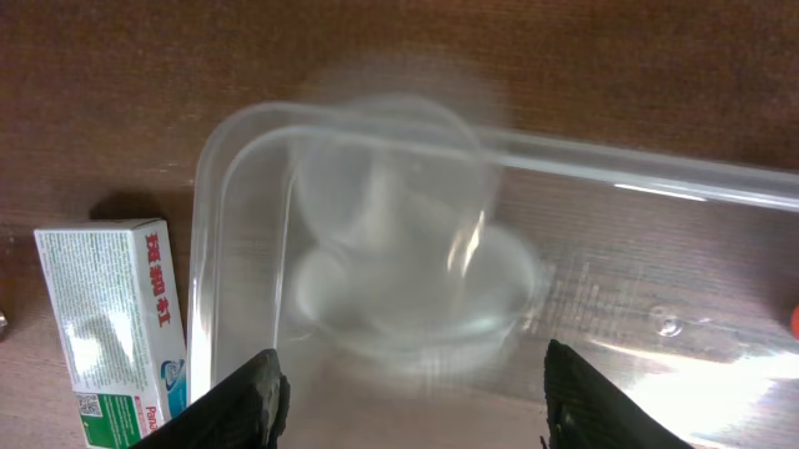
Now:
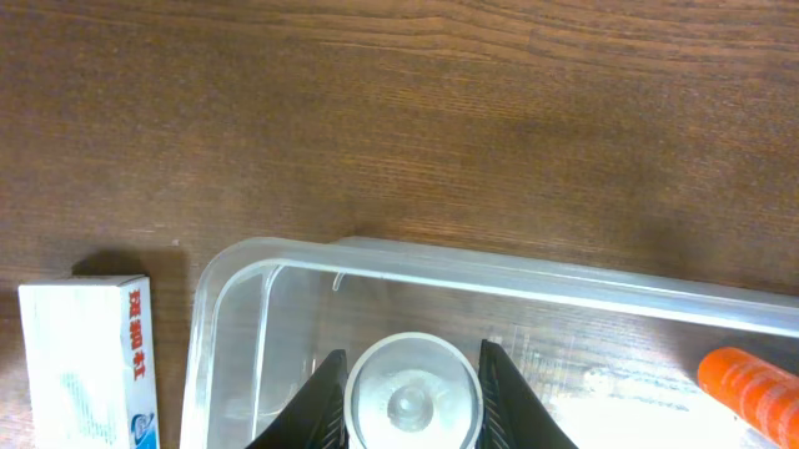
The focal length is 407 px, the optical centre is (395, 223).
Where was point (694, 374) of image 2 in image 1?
[785, 326]
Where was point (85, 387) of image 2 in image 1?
[111, 333]
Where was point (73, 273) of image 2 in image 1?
[90, 218]
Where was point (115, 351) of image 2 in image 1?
[137, 297]
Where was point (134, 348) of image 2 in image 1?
[156, 294]
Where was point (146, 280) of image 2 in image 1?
[163, 223]
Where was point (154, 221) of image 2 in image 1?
[166, 159]
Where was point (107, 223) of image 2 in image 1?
[119, 163]
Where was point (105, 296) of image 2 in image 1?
[120, 240]
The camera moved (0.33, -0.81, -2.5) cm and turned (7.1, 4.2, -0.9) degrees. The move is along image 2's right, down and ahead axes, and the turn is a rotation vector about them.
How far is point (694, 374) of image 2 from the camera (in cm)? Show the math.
Same point in image 1: (785, 326)
Lens distortion: small
Without the rotation = (785, 326) rotated by (-7.1, -4.2, 0.9) degrees = (743, 379)
Shift in x = 743 - 694 = 49 px
Pixels from centre = 743 - 395 = 348 px
Depth = (focal length · move right - pixels from centre · move ahead) / shift = (407 · 0.33 - 348 · (-2.5)) / 49 = (134.31 - (-870)) / 49 = 1004.31 / 49 = 20.5 cm
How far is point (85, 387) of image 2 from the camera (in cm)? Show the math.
Same point in image 1: (111, 333)
Lens distortion: small
Without the rotation = (111, 333) rotated by (-7.1, -4.2, 0.9) degrees = (48, 392)
Shift in x = 48 - 85 = -37 px
Pixels from centre = 48 - 395 = -347 px
Depth = (focal length · move right - pixels from centre · move ahead) / shift = (407 · 0.33 - (-347) · (-2.5)) / (-37) = (134.31 - 867.5) / (-37) = -733.19 / (-37) = 19.8 cm
